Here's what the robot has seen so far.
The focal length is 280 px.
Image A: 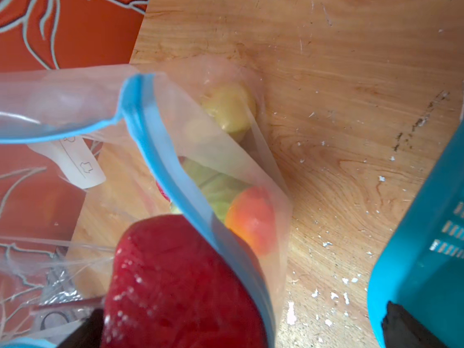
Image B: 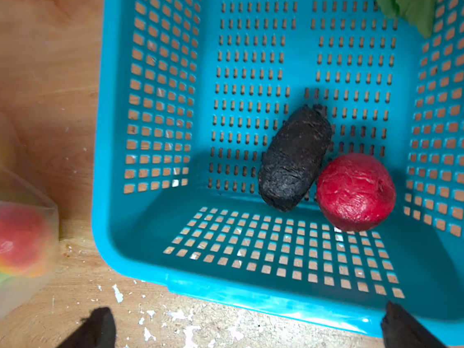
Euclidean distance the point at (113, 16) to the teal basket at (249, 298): 20cm
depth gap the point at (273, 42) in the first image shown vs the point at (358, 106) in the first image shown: 8cm
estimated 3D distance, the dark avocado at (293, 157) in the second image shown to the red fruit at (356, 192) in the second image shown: 5cm
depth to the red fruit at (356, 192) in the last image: 20cm
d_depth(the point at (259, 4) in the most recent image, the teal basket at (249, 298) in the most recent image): 9cm
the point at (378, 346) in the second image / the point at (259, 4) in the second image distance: 33cm
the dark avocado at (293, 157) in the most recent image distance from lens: 22cm
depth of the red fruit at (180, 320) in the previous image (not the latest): 7cm
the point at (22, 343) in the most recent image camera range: 38cm
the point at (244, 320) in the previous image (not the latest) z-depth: 8cm
